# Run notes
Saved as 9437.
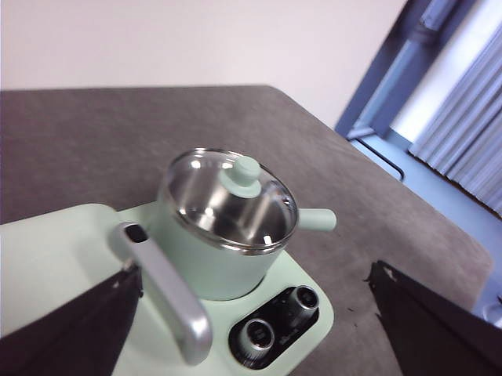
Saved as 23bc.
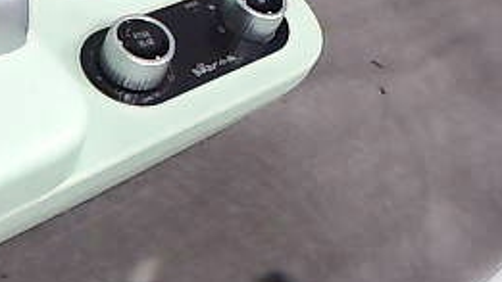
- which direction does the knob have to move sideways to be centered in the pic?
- Right
